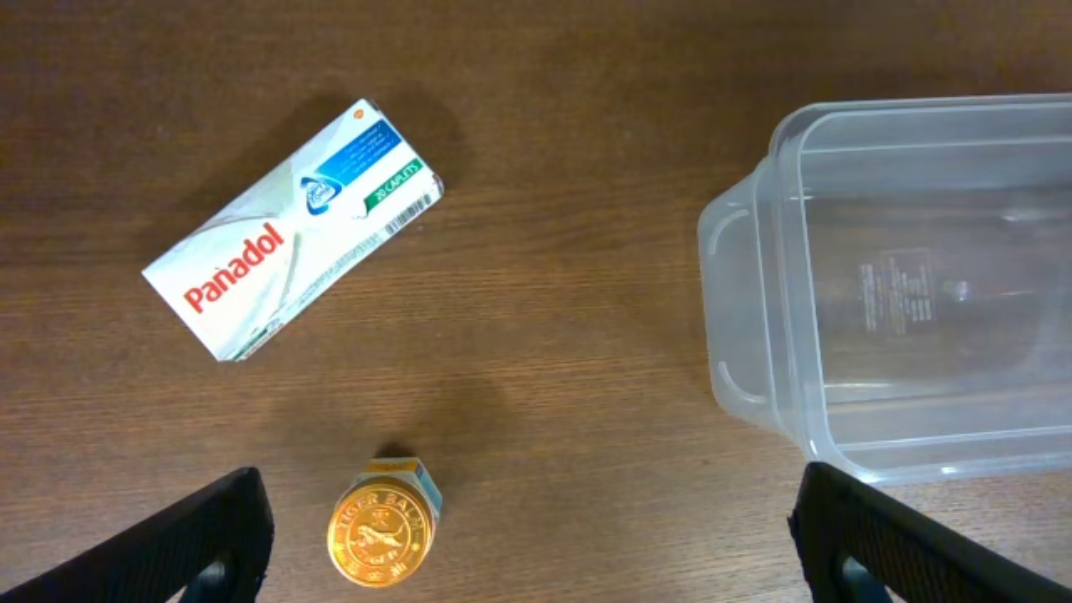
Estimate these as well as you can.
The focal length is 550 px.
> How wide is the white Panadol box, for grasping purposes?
2.0 in.
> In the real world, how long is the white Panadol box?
4.7 in.
